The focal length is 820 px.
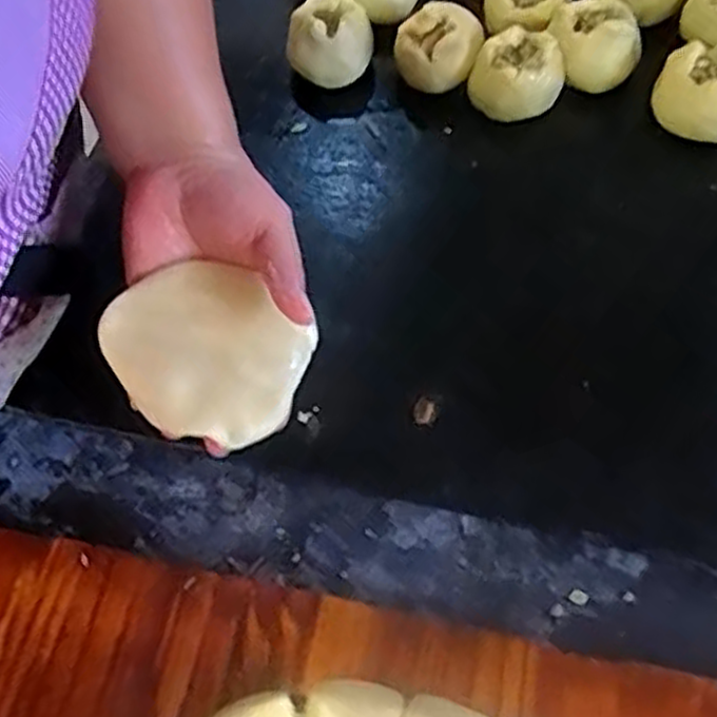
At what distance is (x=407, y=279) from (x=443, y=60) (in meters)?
0.20

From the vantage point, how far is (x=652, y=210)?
655 millimetres

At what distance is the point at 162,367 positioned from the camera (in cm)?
43.3

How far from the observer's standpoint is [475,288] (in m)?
0.65

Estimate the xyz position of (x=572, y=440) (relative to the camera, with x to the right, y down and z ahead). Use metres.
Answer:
(0.148, 0.057, 0.578)

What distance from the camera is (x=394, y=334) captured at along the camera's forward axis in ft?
2.08

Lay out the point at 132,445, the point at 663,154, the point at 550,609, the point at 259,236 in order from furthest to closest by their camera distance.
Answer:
the point at 663,154 → the point at 132,445 → the point at 550,609 → the point at 259,236

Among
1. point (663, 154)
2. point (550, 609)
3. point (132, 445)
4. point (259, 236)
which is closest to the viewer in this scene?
point (259, 236)

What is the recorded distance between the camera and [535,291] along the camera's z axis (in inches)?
25.19

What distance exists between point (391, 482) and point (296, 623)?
0.435ft

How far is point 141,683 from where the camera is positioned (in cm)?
45.3

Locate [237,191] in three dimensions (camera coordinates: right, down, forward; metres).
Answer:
(-0.064, -0.088, 0.428)

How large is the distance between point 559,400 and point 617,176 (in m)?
0.21

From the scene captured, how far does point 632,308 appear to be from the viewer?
612mm

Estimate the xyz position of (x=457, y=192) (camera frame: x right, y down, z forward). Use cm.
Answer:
(8.1, -13.6, 67.2)

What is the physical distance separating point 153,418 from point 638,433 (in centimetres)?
33.5

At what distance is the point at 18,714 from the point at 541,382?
39.7cm

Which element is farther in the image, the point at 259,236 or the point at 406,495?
the point at 406,495

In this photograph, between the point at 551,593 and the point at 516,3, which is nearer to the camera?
the point at 551,593

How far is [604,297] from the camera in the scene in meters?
0.62

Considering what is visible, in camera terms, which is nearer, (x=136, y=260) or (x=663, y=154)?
(x=136, y=260)

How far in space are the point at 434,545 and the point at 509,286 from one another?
217 mm

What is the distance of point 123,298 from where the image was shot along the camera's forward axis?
0.44 meters
